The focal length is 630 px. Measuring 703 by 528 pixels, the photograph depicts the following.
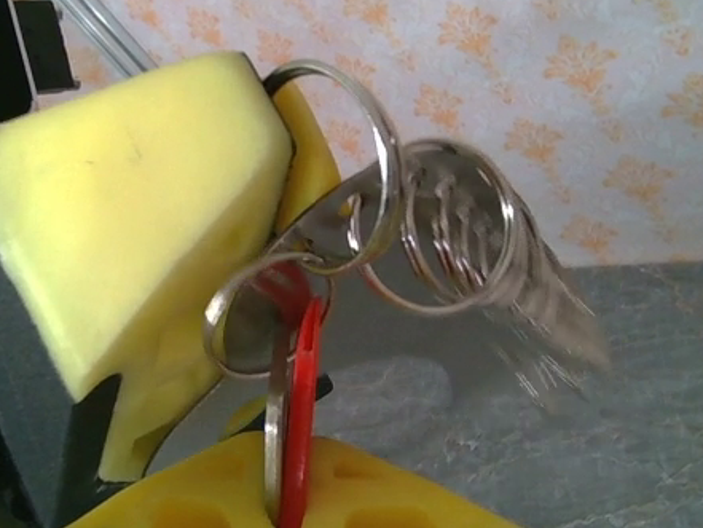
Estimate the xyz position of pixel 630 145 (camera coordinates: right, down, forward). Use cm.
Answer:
(23.5, -10.0, 54.2)

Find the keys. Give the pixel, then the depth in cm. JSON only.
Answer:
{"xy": [302, 393], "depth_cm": 7.3}

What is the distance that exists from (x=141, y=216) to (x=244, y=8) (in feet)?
2.05

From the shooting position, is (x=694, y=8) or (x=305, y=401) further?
(x=694, y=8)

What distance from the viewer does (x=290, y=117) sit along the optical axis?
7.4cm

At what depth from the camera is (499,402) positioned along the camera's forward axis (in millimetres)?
612

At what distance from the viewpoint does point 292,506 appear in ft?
0.23

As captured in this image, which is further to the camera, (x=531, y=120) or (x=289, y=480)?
(x=531, y=120)

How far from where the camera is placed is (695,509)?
1.485 ft

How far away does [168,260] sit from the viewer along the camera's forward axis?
6.7 centimetres

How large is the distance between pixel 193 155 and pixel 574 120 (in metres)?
0.54

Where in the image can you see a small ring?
(235, 321)

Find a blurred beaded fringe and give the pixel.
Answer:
[553,327]

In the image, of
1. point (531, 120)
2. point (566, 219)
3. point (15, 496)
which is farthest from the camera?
point (566, 219)

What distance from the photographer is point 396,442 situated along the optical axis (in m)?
0.65

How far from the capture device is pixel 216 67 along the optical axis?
0.07 m

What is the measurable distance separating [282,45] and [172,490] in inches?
24.76

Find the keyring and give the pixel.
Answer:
(341,130)

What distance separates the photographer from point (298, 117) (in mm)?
75

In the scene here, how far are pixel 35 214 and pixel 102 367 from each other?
0.02 meters

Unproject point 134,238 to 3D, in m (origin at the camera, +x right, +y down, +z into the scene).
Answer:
(-0.024, -0.003, 0.067)
